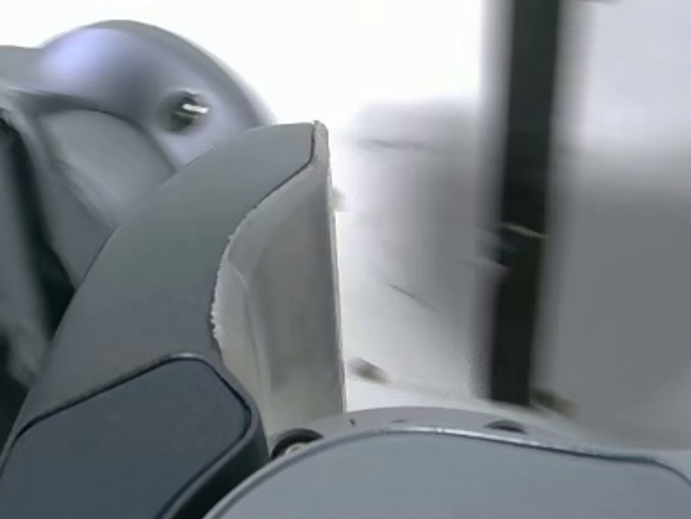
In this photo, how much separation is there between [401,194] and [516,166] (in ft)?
0.120

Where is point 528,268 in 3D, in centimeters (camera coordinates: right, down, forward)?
(5.6, 0.2, 21.9)

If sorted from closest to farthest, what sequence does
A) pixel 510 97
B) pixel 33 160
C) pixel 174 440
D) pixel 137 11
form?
pixel 174 440 < pixel 33 160 < pixel 510 97 < pixel 137 11

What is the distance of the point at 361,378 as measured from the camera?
0.861 ft

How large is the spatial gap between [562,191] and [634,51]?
0.143ft

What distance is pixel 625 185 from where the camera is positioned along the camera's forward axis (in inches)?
7.73

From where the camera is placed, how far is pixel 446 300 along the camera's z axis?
23.5 centimetres

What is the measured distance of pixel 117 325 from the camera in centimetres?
7.9

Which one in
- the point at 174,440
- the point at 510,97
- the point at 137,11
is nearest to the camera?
the point at 174,440

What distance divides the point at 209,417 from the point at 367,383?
19.8 centimetres

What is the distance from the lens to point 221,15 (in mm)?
206

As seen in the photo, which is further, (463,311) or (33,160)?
(463,311)

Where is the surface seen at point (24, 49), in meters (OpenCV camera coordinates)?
(-0.109, -0.071, 0.228)

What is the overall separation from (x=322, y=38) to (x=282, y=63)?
1.5 cm

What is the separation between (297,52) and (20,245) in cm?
9.8

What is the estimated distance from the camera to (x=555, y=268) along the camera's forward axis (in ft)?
0.710

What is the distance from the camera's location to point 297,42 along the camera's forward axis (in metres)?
0.203

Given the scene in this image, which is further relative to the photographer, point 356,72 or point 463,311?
point 463,311

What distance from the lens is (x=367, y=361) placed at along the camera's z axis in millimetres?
259

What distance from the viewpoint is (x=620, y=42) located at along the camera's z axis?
17.7 centimetres

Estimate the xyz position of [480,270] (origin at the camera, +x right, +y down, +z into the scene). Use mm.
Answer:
(43, 3, 225)

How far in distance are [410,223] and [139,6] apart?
110mm
